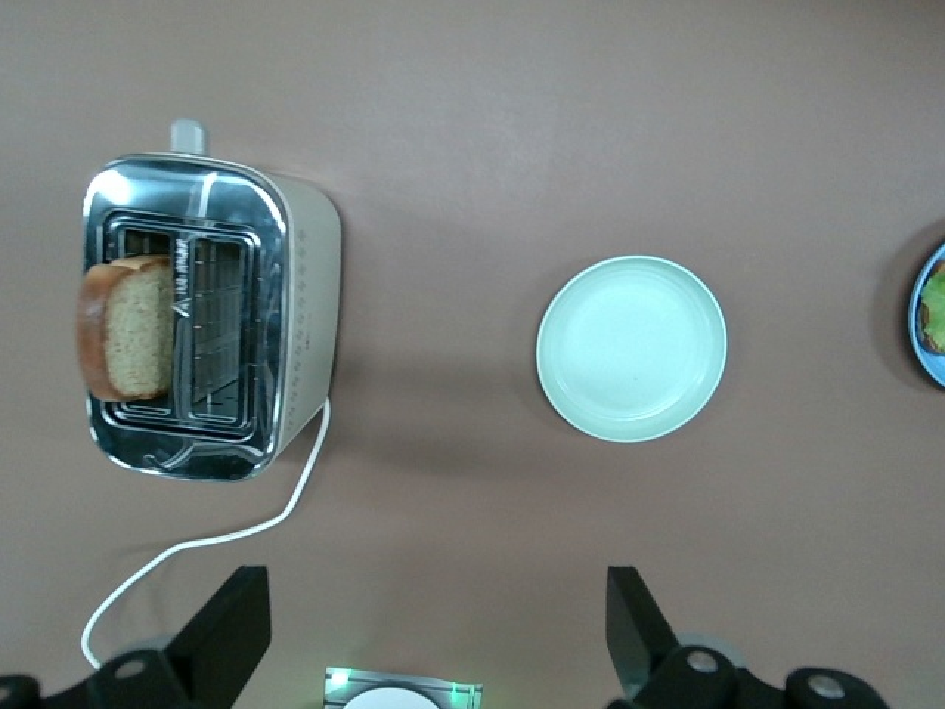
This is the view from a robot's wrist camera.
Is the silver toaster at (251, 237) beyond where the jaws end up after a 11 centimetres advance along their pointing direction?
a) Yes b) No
a
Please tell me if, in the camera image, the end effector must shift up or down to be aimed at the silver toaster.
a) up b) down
a
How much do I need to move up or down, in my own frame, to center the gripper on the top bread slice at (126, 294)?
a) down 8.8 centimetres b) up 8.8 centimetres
b
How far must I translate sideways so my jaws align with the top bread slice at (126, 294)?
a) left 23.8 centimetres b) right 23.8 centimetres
a
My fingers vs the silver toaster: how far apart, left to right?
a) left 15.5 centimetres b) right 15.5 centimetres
a
